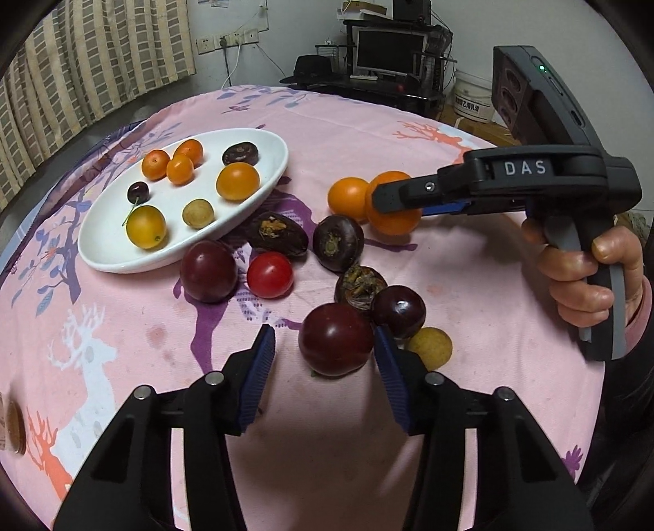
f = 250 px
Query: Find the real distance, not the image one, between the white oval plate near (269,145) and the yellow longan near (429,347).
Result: About 26.7 centimetres.
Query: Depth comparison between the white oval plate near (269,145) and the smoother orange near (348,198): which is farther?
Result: The white oval plate.
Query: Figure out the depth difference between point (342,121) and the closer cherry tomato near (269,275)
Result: About 19.8 centimetres.
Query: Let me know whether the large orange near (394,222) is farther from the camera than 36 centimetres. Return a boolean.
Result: False
